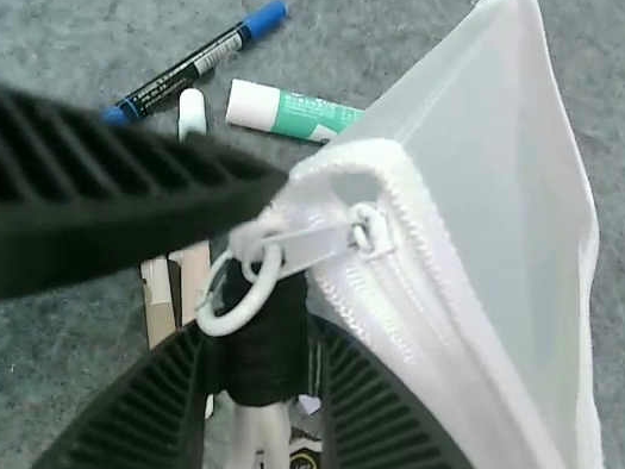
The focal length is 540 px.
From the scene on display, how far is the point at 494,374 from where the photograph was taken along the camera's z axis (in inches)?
5.44

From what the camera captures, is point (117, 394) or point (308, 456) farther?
point (308, 456)

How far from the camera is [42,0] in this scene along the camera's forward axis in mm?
249

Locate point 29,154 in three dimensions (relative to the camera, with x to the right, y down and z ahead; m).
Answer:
(-0.040, -0.011, 0.074)

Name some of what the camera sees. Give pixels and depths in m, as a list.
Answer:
- green-and-white glue stick (289,111): 0.245 m
- blue pen (195,62): 0.249 m

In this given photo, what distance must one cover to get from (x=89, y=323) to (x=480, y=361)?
15.3 centimetres

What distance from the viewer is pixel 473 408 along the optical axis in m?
0.140

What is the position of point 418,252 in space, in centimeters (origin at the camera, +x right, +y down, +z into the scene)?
(2.5, 0.4, 12.5)

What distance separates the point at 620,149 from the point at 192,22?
24.2 centimetres

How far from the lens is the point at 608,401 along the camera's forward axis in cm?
25.9

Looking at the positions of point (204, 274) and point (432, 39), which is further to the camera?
point (432, 39)

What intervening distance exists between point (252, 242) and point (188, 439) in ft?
0.149

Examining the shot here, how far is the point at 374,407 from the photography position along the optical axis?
98 millimetres

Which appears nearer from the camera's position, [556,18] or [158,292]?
[158,292]

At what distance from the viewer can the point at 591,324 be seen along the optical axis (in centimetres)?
26.9

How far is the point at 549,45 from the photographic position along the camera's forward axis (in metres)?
0.318

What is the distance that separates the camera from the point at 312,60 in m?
0.273
